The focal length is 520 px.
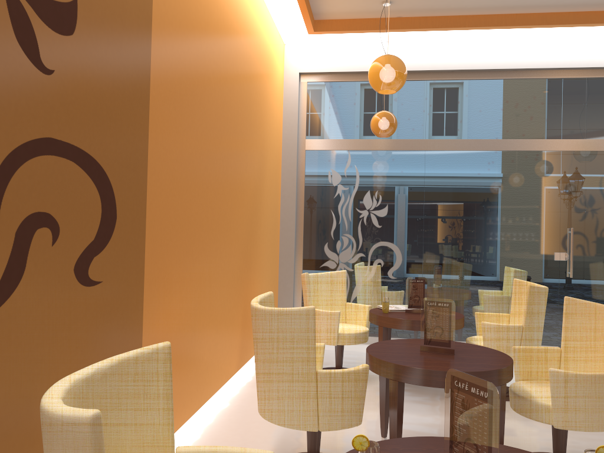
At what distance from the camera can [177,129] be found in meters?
3.27

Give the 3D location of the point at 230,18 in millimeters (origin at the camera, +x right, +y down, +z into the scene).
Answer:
(-593, -1735, 4365)

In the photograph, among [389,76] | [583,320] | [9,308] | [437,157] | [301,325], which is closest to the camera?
[9,308]

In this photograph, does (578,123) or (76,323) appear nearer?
(76,323)

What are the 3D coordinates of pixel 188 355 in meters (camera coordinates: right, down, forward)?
(-0.77, 0.88, 3.55)

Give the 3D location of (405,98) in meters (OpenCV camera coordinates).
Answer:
(1.33, -1.65, 6.71)

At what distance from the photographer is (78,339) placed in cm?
222

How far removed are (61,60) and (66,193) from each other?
1.71 ft

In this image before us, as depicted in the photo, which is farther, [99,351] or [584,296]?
[584,296]

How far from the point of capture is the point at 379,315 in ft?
15.5

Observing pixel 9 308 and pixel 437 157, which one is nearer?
pixel 9 308

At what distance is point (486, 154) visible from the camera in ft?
21.5

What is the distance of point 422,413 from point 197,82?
3.03m

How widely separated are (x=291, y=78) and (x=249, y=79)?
191 centimetres

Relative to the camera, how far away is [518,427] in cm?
387

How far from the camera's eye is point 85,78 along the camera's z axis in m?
2.22

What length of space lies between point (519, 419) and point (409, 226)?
3.03 meters

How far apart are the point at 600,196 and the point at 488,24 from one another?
97.7 inches

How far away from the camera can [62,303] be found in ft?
6.90

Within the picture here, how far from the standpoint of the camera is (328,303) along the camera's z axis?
555 centimetres

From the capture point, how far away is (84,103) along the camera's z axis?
7.28 ft

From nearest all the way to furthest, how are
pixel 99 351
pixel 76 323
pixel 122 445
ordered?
pixel 122 445 → pixel 76 323 → pixel 99 351

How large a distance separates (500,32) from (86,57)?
5.48 m
